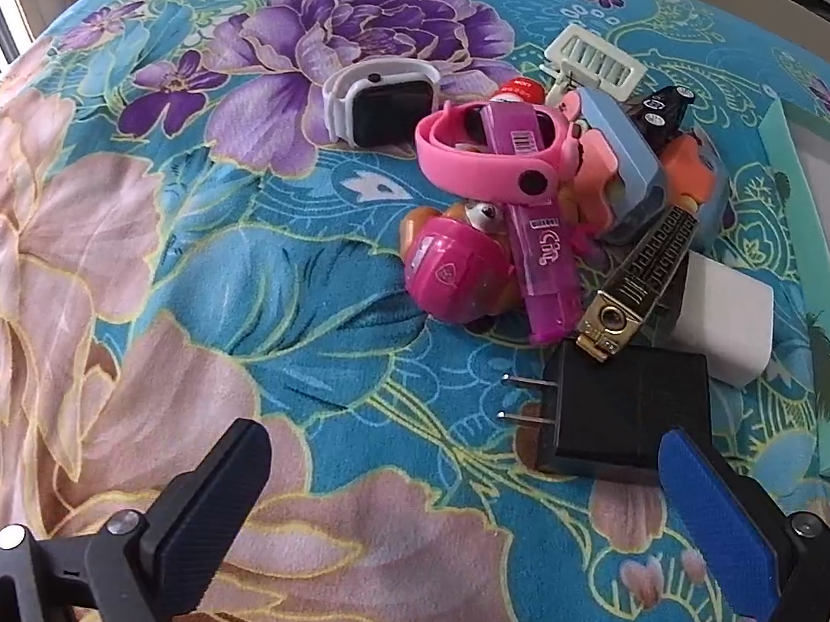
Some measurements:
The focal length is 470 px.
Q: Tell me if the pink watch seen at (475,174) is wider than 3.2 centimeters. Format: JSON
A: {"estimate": true}
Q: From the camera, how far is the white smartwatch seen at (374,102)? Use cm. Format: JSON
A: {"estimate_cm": 18}
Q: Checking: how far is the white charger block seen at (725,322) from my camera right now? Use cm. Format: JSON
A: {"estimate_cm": 15}
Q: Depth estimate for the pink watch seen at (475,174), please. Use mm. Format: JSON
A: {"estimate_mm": 139}
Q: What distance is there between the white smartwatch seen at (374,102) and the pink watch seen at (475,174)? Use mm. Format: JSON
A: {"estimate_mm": 76}
